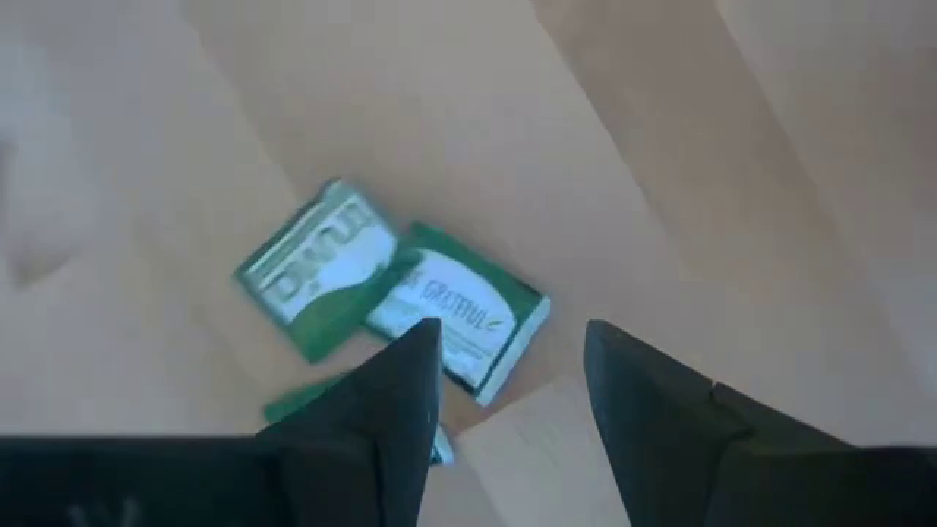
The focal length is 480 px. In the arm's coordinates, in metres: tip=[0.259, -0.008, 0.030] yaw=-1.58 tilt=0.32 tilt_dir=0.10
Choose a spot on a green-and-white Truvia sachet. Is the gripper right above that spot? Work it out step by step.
Green-and-white Truvia sachet: at (460, 290)
Where the gripper would land: (506, 316)
Gap right in the image ≈ -0.014 m
Gap up in the image ≈ 0.008 m
Image right, in the arm's axes = (cos(yaw), sin(yaw)) = (cos(-1.58), sin(-1.58)) = (-0.009, -1.000)
Image up, in the arm's axes = (-sin(yaw), cos(yaw)) = (1.000, -0.009)
Move = gap right × image right + gap up × image up = -0.014 × (-0.009, -1.000) + 0.008 × (1.000, -0.009) = (0.008, 0.014) m
Goal = tip + move = (0.259, -0.008) + (0.008, 0.014) = (0.267, 0.006) m
Length of the move = √(0.008² + 0.014²) = 0.016 m
Lined up (within 0.02 m)? 0.016 < 0.02, so yes
